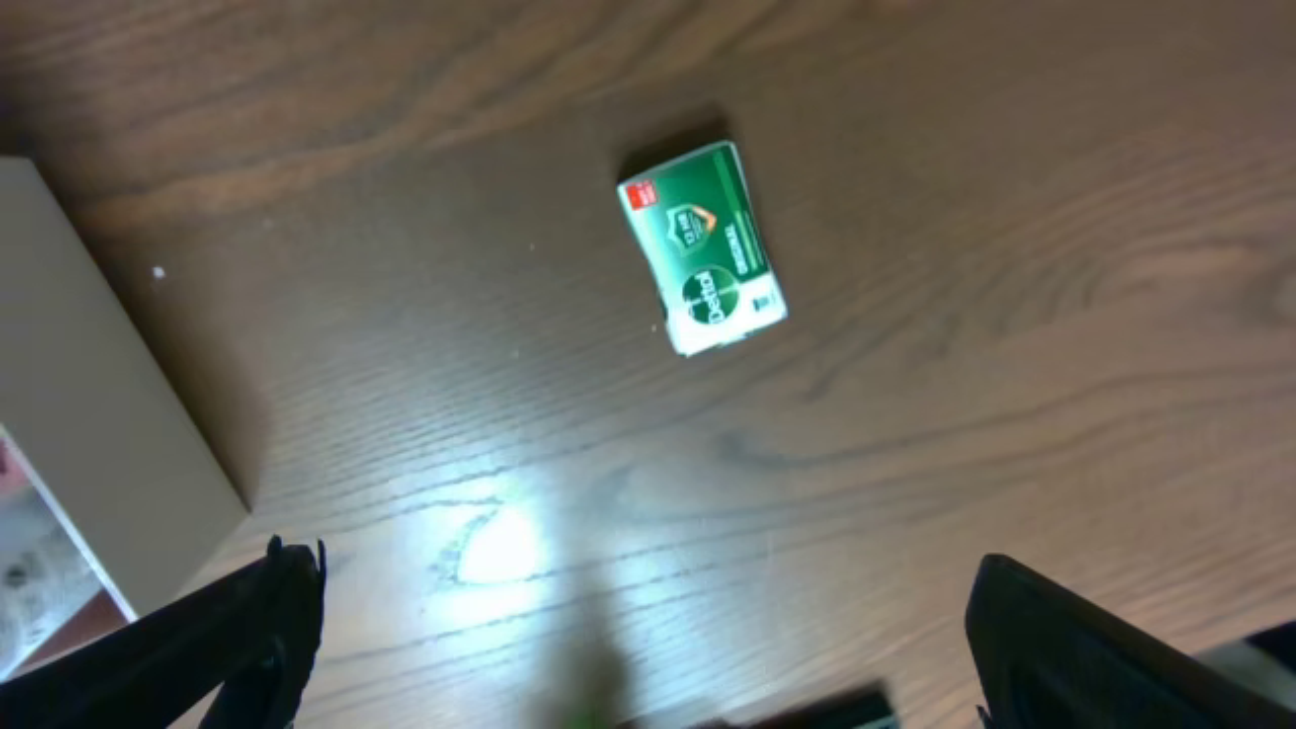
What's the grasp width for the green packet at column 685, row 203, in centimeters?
4.9
